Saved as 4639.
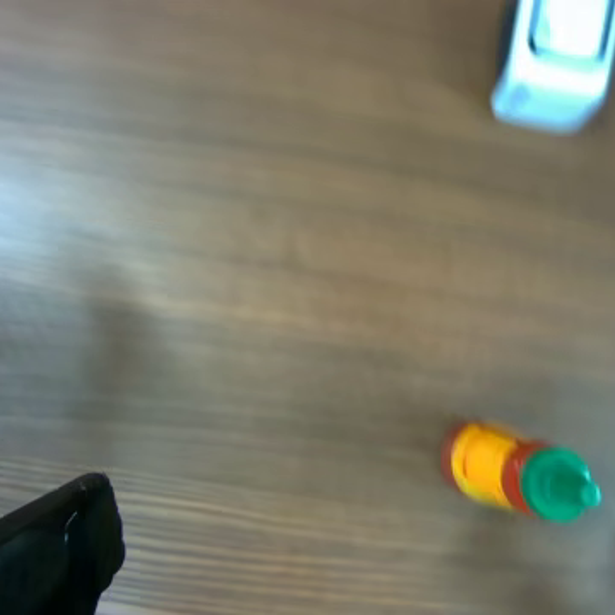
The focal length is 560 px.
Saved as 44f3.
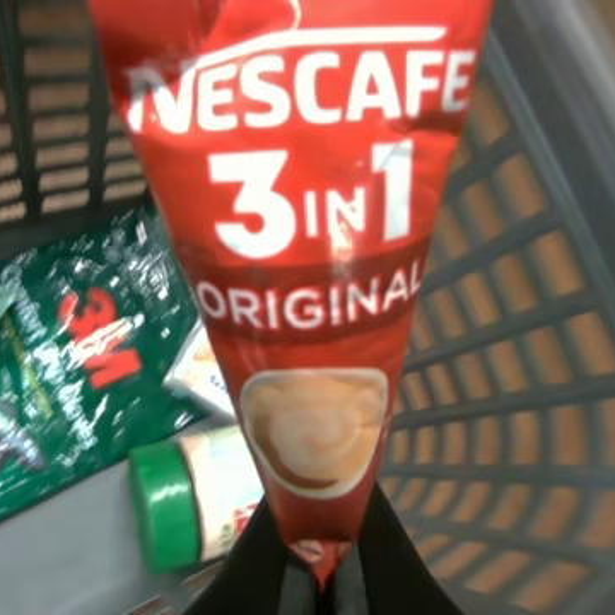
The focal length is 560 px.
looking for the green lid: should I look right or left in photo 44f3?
left

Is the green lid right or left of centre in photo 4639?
right

